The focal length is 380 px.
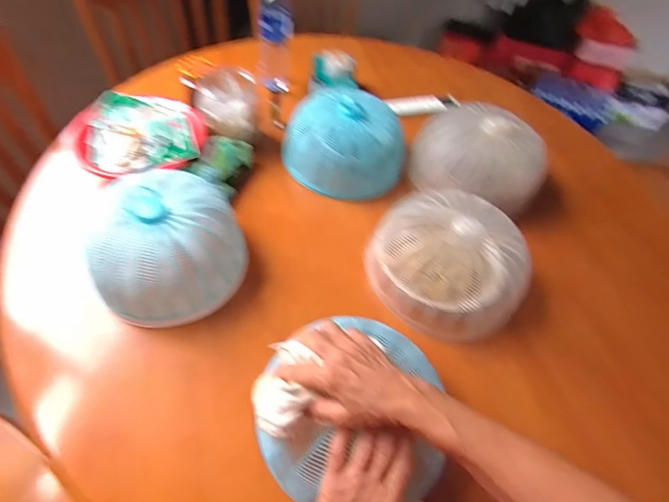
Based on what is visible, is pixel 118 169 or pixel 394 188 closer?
pixel 118 169

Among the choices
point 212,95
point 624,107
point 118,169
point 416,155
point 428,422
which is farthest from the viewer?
point 624,107

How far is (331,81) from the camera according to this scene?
0.842 metres

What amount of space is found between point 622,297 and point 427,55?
29.22 inches

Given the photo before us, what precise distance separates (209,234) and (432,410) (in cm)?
35.9

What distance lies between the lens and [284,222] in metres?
0.693

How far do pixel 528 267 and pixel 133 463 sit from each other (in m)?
0.592

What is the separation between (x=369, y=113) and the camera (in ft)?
2.323

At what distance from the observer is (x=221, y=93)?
0.690m

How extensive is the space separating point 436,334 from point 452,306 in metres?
0.051

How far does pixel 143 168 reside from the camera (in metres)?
0.617

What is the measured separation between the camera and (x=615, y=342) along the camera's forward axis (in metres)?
0.640

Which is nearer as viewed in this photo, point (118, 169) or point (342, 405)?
point (342, 405)

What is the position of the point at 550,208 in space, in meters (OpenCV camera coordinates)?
(0.391, -0.077, 0.744)

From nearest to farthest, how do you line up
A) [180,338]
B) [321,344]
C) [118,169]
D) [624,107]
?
[321,344], [180,338], [118,169], [624,107]

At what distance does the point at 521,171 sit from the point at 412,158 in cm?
18.8

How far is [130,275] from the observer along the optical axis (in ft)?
1.540

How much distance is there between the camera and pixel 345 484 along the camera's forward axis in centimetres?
37.6

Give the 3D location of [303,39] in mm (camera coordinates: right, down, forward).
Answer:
(-90, -580, 1038)

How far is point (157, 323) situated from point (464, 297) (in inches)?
17.13

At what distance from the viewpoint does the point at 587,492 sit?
299mm

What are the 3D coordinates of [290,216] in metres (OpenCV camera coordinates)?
(-0.086, -0.065, 0.705)

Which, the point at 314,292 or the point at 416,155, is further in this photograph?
the point at 416,155
